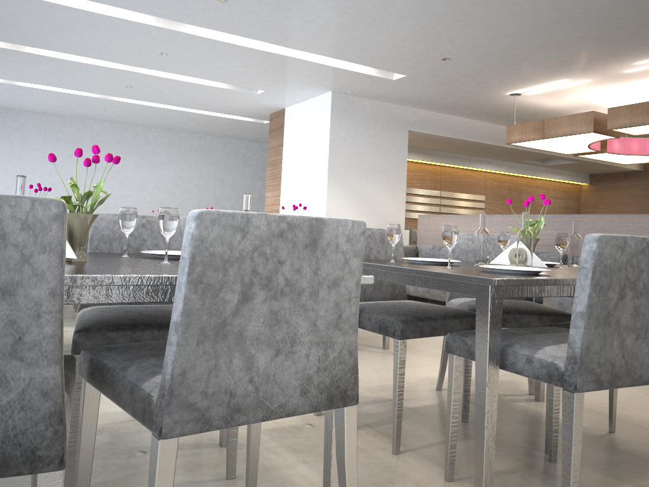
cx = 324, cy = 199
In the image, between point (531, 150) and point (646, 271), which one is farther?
point (531, 150)

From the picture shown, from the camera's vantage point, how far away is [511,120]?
27.0 feet

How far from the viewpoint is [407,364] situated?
3197mm

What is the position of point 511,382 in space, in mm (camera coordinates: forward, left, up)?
(2910, -969, -951)

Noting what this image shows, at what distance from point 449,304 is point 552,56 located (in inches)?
142

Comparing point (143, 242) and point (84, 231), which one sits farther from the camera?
point (143, 242)

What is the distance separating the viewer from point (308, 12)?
455cm

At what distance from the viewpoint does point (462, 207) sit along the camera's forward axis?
32.4ft

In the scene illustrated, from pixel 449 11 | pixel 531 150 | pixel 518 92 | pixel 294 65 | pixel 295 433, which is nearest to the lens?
pixel 295 433

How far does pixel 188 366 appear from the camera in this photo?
93 centimetres

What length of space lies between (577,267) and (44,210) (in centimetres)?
215

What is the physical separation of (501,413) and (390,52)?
386 cm

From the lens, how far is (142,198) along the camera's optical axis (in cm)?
1024

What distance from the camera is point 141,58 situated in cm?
602

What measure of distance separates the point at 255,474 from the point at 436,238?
17.8 ft

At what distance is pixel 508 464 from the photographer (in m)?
1.84

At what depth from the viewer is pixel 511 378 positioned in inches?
118

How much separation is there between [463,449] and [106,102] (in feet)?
25.5

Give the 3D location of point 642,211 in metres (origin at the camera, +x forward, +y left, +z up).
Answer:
(10.49, -5.95, -0.23)

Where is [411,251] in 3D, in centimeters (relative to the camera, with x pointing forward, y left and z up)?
(657, -101, -61)

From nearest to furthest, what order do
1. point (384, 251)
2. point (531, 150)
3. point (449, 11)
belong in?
point (384, 251), point (449, 11), point (531, 150)

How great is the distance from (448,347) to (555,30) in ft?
12.5
